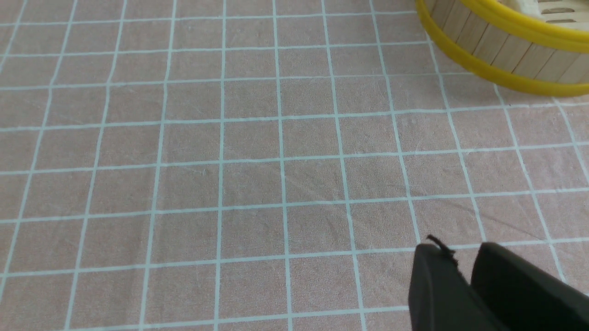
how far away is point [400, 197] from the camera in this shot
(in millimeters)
About 312 mm
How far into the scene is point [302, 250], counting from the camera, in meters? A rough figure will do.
About 0.29 m
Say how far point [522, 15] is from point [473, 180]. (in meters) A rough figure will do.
About 0.13 m
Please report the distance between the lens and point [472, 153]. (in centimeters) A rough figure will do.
About 33 cm
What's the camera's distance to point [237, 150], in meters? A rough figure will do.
About 0.33 m
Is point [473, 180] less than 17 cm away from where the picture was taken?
No
